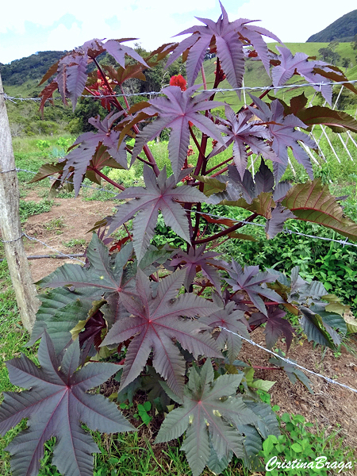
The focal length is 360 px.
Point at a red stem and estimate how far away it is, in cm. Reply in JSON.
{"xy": [226, 231], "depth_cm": 112.8}
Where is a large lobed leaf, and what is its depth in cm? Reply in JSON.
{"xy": [163, 329], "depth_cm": 101.3}
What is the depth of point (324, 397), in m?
1.531
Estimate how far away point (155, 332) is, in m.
1.007
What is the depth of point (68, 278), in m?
1.159
